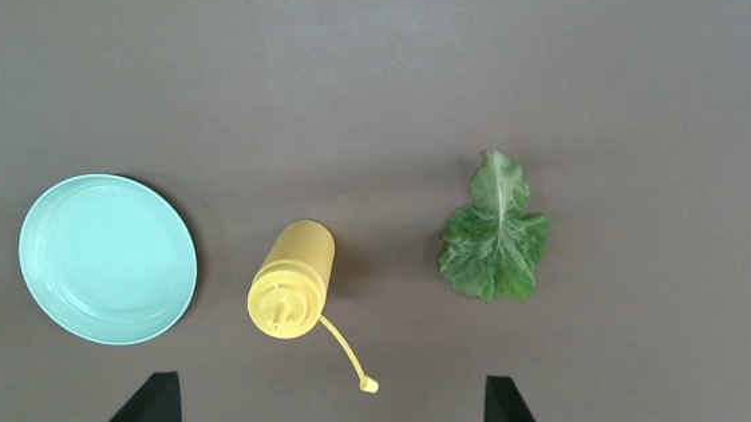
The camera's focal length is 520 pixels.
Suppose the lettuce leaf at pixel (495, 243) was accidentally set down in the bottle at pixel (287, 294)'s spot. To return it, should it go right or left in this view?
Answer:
right
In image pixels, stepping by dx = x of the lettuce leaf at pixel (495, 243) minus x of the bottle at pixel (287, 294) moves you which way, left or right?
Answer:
right
